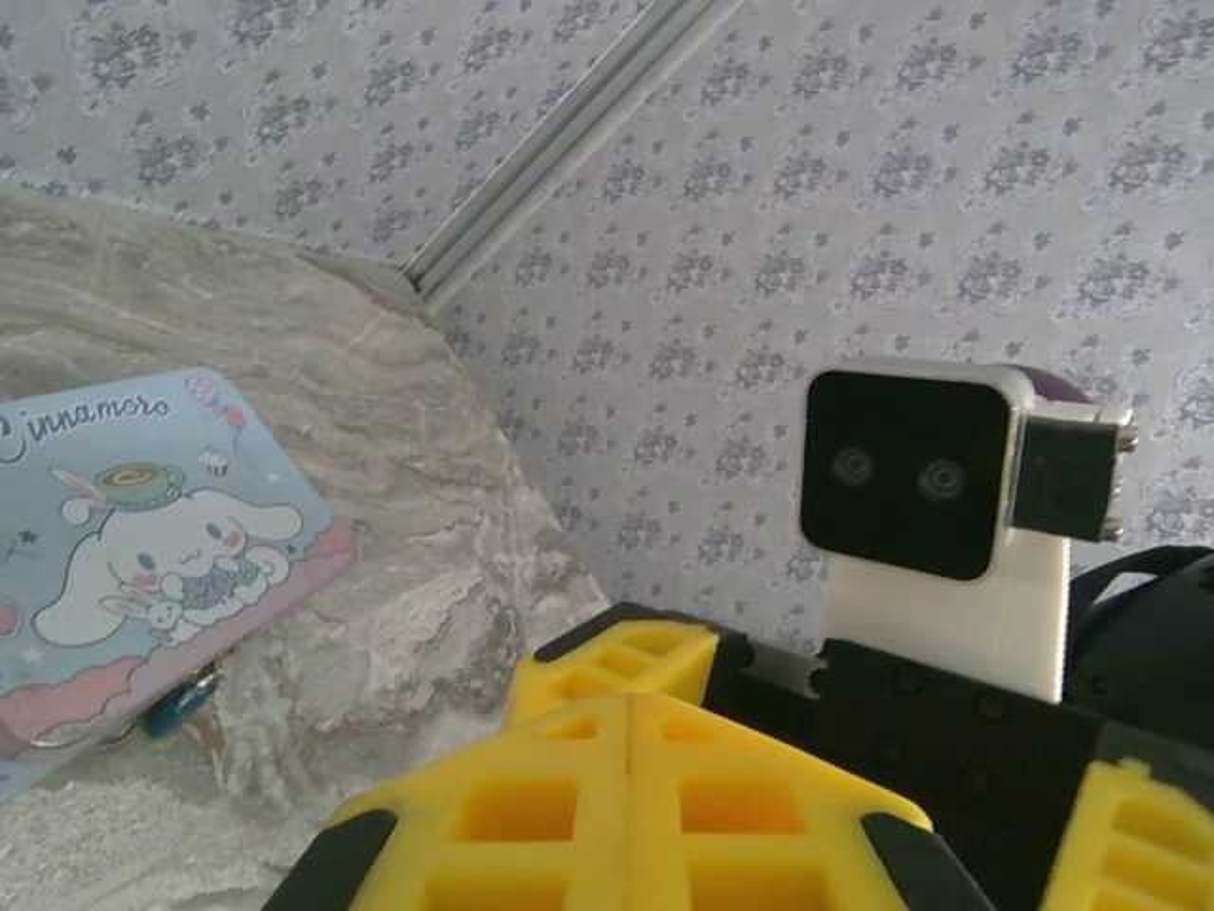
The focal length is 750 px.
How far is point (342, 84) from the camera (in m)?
0.56
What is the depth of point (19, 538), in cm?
26.5
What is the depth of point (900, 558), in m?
0.15
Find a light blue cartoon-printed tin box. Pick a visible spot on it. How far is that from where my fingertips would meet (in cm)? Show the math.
Where the fingertips would meet: at (626, 736), depth ≈ 9.3 cm
Light blue cartoon-printed tin box: at (131, 541), depth ≈ 29.7 cm
Forward = object depth - fingertip depth = 29.7 - 9.3 = 20.4 cm
Right of the fingertips ≈ -19.7 cm
Down from the fingertips ≈ -0.1 cm
Distance = √(forward² + right² + down²) = √(20.4² + (-19.7)² + (-0.1)²) = 28.4 cm
